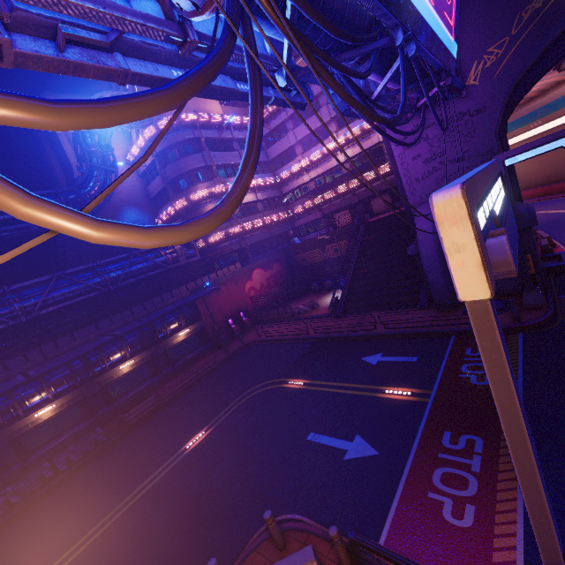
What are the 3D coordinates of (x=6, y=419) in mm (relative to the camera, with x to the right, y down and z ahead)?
(-16403, 8162, 16797)

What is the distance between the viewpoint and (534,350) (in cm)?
1095

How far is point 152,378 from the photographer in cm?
2291

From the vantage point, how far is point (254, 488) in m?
9.72

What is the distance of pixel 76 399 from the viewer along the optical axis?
62.1ft

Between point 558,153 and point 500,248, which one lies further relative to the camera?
point 558,153

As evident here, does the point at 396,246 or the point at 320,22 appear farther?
the point at 396,246

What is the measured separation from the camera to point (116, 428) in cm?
1739

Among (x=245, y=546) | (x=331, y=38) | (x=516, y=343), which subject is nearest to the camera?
(x=331, y=38)

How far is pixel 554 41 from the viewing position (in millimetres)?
13242

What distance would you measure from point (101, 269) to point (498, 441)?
24017 mm

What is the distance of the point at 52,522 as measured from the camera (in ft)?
39.7

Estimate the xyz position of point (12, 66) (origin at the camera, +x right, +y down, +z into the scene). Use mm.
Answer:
(-3321, -2658, 3479)

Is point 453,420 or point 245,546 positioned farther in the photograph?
point 453,420

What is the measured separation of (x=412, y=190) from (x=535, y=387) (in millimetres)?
11688

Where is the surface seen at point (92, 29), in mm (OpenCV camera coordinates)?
(-2660, -3536, 3949)

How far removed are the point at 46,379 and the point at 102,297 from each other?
22.6ft

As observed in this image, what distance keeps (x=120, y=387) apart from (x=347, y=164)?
30867 millimetres

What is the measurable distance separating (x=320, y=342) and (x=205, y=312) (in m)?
12.4

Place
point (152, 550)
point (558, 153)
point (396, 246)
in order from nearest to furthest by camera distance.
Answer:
1. point (152, 550)
2. point (396, 246)
3. point (558, 153)

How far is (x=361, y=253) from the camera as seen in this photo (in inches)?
1006

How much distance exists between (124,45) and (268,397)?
14.6 m

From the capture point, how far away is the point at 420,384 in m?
11.5
